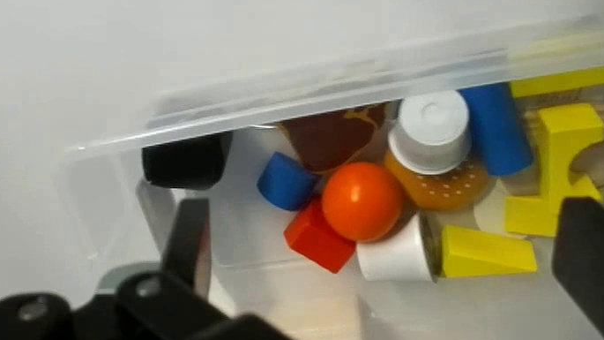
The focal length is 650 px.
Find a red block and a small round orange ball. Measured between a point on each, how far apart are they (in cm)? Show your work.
Red block: at (315, 239), depth ≈ 43.1 cm
Small round orange ball: at (361, 198), depth ≈ 40.9 cm
Difference in the image plane ≈ 4.1 cm
Depth difference = 43.1 - 40.9 = 2.2 cm
Distance = sqrt(difference in the image plane^2 + depth difference^2) = sqrt(4.1^2 + 2.2^2) = 4.7 cm
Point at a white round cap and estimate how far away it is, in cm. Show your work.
Position in the image: (428, 138)
Edges: (389, 136), (467, 131)
Span in pixels = sqrt((467 - 389)^2 + (136 - 131)^2) = 78 px
True span ≈ 4.4 cm
Distance = focal length * true span / span in pixels = 650 * 4.4 / 78 = 36.7 cm
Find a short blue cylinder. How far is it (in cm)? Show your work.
Position in the image: (498, 138)
Edges: (471, 136), (519, 120)
Span in pixels = sqrt((519 - 471)^2 + (136 - 120)^2) = 51 px
True span ≈ 2.9 cm
Distance = focal length * true span / span in pixels = 650 * 2.9 / 51 = 37.0 cm
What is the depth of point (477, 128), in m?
0.387
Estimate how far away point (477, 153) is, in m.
0.408
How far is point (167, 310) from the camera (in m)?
0.109
